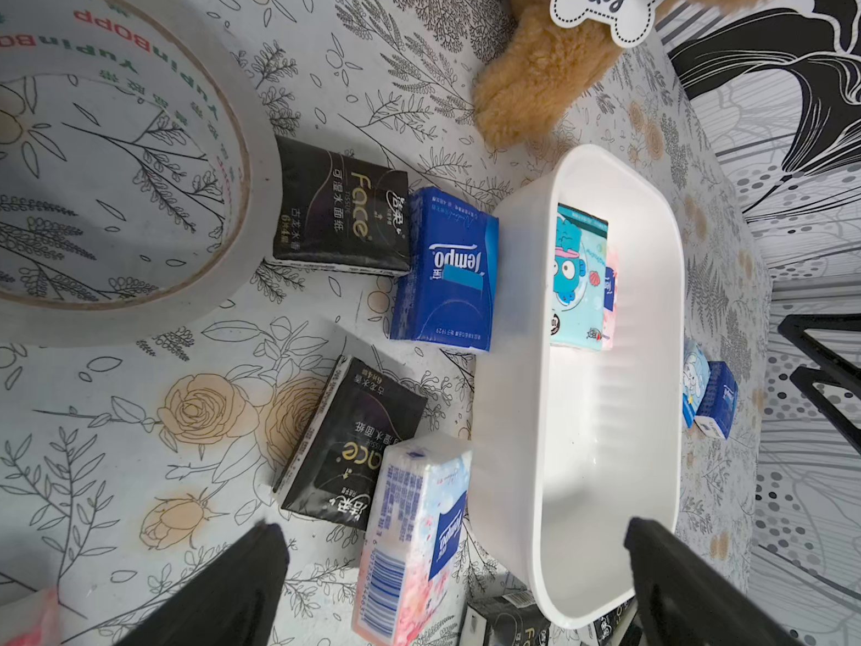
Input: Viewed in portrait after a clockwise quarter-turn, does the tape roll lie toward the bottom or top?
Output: top
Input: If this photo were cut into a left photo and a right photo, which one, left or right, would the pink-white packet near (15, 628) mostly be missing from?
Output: right
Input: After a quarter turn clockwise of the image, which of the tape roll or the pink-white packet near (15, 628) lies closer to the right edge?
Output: the tape roll
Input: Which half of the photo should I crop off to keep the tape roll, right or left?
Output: right
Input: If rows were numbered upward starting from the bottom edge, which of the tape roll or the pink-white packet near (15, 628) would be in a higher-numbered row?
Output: the tape roll
